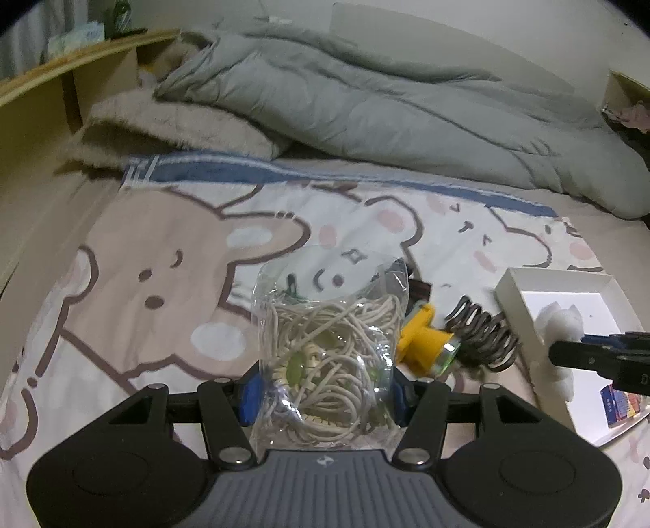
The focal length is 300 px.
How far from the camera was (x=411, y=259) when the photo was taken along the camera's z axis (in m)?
0.426

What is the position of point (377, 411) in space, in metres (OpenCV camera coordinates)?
(0.023, 0.051, 0.127)

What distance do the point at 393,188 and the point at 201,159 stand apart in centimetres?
35.3

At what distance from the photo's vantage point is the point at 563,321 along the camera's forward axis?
179 millimetres

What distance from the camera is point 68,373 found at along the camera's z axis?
231 millimetres

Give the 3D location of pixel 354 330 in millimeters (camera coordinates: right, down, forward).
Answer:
(14, 16, 142)

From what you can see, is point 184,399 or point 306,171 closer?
point 184,399

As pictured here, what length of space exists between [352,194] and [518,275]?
11.72 inches

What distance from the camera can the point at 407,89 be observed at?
64.5 centimetres

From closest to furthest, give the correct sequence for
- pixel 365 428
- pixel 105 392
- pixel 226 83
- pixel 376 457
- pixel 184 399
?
1. pixel 376 457
2. pixel 184 399
3. pixel 365 428
4. pixel 105 392
5. pixel 226 83

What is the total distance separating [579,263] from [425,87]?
61.1 cm

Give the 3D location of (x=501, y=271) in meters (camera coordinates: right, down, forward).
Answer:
(0.291, -0.041, 0.439)

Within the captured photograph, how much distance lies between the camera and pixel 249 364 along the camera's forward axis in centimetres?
30.5

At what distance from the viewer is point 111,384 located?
0.798 ft

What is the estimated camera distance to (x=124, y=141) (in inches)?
18.50

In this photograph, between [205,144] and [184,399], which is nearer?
[184,399]

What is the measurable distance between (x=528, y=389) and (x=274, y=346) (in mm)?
332

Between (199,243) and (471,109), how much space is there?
2.465 ft

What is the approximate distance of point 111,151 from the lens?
1.538 feet

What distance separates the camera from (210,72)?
42.1 centimetres

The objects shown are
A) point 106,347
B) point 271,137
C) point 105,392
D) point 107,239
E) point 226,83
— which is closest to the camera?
point 105,392

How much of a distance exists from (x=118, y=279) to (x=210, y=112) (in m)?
0.374

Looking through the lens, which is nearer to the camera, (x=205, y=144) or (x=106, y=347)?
(x=106, y=347)
